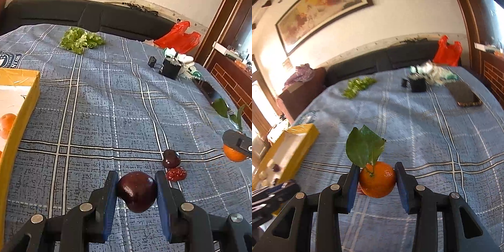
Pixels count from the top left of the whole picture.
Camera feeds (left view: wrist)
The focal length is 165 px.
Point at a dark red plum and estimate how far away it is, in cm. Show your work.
Pixel: (137, 191)
Endpoints: (124, 202), (152, 178)
Apparent size = √((152 - 124)² + (202 - 178)²) = 37 px
True size ≈ 2.4 cm
Distance = focal length · true size / apparent size = 165 · 2.4 / 37 = 10.7 cm
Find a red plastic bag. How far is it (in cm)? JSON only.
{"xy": [178, 37], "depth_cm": 104.2}
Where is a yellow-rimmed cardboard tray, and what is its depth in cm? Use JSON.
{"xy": [12, 137], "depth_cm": 14.1}
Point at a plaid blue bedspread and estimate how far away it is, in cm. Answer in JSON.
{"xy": [94, 118], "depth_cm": 25.6}
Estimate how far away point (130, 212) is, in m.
0.170
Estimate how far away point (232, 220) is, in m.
0.061
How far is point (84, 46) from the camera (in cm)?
44.8
